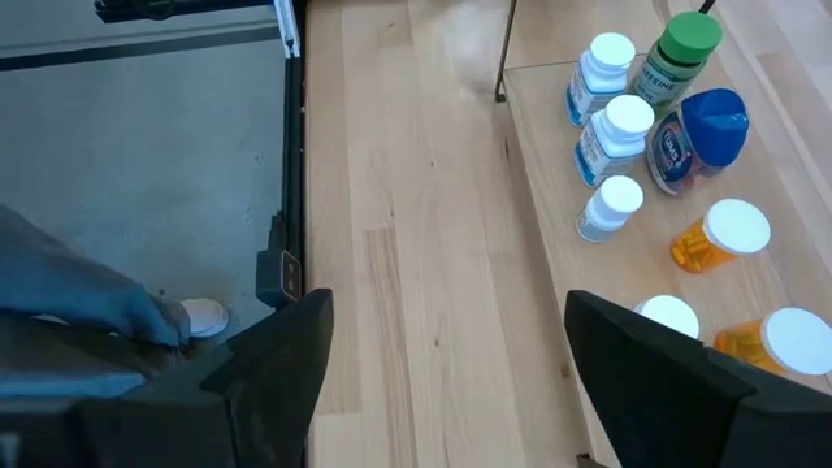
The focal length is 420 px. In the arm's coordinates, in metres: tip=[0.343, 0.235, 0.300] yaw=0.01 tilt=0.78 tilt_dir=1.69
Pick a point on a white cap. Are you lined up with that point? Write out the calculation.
White cap: pixel (796, 333)
Going straight down, the gripper lands at: (459, 385)
Gap right in the image ≈ 0.235 m
Gap up in the image ≈ 0.027 m
Image right, in the arm's axes = (cos(yaw), sin(yaw)) = (cos(0.01), sin(0.01)) = (1.000, 0.010)
Image up, in the arm's axes = (-sin(yaw), cos(yaw)) = (-0.010, 1.000)
Move = gap right × image right + gap up × image up = 0.235 × (1.000, 0.010) + 0.027 × (-0.010, 1.000) = (0.235, 0.029) m
Goal = tip + move = (0.343, 0.235) + (0.235, 0.029) = (0.578, 0.264) m
Distance to move = √(0.235² + 0.029²) = 0.237 m
Lined up (within 0.02 m)? 0.237 ≥ 0.02, so no
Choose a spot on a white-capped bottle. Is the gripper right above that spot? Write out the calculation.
White-capped bottle: pixel (599, 76)
Going straight down, the gripper lands at: (459, 385)
Gap right in the image ≈ 0.139 m
Gap up in the image ≈ 0.261 m
Image right, in the arm's axes = (cos(yaw), sin(yaw)) = (cos(0.01), sin(0.01)) = (1.000, 0.010)
Image up, in the arm's axes = (-sin(yaw), cos(yaw)) = (-0.010, 1.000)
Move = gap right × image right + gap up × image up = 0.139 × (1.000, 0.010) + 0.261 × (-0.010, 1.000) = (0.136, 0.262) m
Goal = tip + move = (0.343, 0.235) + (0.136, 0.262) = (0.479, 0.497) m
Distance to move = √(0.136² + 0.262²) = 0.295 m
Lined up (within 0.02 m)? 0.295 ≥ 0.02, so no
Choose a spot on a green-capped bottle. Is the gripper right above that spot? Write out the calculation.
Green-capped bottle: pixel (685, 44)
Going straight down, the gripper lands at: (459, 385)
Gap right in the image ≈ 0.205 m
Gap up in the image ≈ 0.267 m
Image right, in the arm's axes = (cos(yaw), sin(yaw)) = (cos(0.01), sin(0.01)) = (1.000, 0.010)
Image up, in the arm's axes = (-sin(yaw), cos(yaw)) = (-0.010, 1.000)
Move = gap right × image right + gap up × image up = 0.205 × (1.000, 0.010) + 0.267 × (-0.010, 1.000) = (0.202, 0.269) m
Goal = tip + move = (0.343, 0.235) + (0.202, 0.269) = (0.545, 0.504) m
Distance to move = √(0.202² + 0.269²) = 0.336 m
Lined up (within 0.02 m)? 0.336 ≥ 0.02, so no
